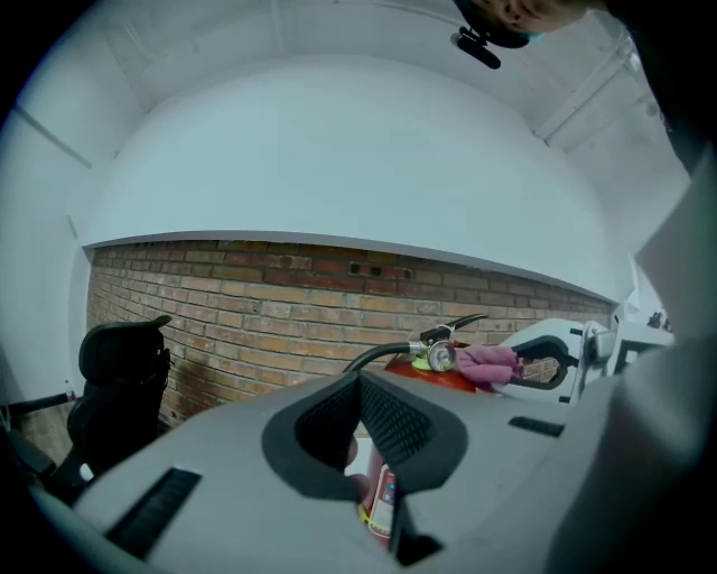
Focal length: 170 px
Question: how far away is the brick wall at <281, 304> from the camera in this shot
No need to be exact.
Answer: 22 in.

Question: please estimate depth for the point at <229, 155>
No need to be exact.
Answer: 18 in.

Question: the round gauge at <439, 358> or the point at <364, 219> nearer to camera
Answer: The round gauge at <439, 358>.

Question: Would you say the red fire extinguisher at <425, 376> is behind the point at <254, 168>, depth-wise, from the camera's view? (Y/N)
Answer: N.

